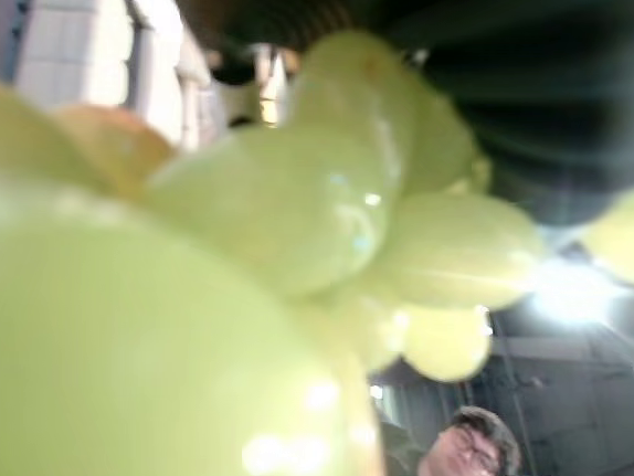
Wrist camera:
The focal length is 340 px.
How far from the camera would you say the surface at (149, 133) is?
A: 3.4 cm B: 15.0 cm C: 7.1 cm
C: 7.1 cm
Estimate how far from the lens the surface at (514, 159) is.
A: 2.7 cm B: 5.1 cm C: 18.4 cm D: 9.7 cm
B: 5.1 cm
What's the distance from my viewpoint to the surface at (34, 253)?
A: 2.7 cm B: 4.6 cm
B: 4.6 cm
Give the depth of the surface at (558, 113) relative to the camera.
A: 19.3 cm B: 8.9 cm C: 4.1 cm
C: 4.1 cm
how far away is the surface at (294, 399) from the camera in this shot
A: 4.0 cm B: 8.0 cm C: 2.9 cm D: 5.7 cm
A: 4.0 cm
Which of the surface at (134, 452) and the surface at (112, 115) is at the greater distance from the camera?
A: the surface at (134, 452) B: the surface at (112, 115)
B: the surface at (112, 115)
